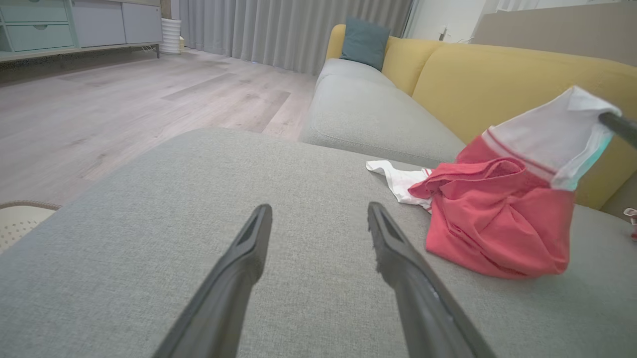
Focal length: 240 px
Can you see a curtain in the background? Yes, there is.
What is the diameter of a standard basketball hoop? About 46 cm (18 inches)
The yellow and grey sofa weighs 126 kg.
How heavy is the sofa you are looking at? 126 kg
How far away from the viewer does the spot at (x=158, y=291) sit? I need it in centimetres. Roughly 19.3 centimeters
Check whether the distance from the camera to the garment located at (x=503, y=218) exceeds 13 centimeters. Yes
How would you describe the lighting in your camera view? The lighting is soft and even, with a slightly washed-out look.
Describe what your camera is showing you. Two gripper fingers reach over a grey sofa seat with a crumpled red and white cloth on it, in a room with a wood-look floor, cabinets and curtains.
